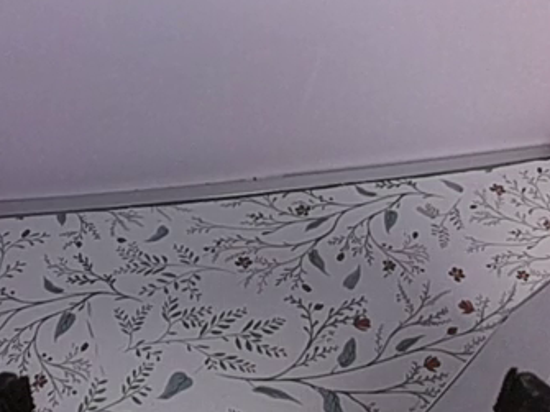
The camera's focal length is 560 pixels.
Of the spot at x=130, y=5 and the spot at x=539, y=54, the one in front from the camera's view is the spot at x=130, y=5.
From the camera's viewpoint, the farther of the spot at x=350, y=248 and the spot at x=220, y=10 is the spot at x=350, y=248.
The spot at x=163, y=242 appears at a camera distance of 55.3cm.
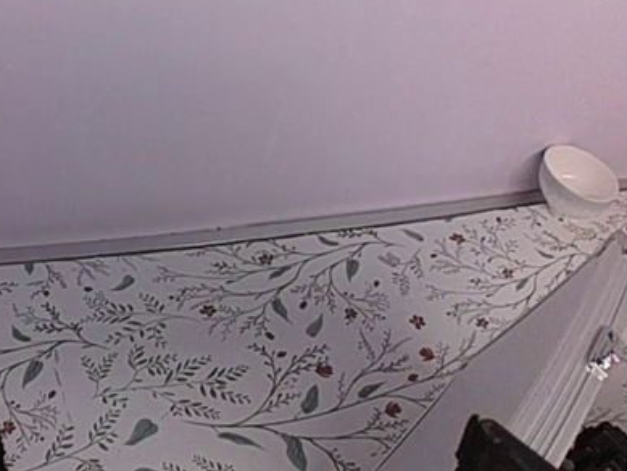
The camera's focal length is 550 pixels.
Of the spot at x=76, y=345 and the spot at x=394, y=86, the one in front from the camera's view is the spot at x=76, y=345.
From the camera's viewpoint, the farther of the spot at x=514, y=237 and the spot at x=413, y=45 is the spot at x=514, y=237.
The spot at x=353, y=104 appears at a camera distance of 56.7cm.
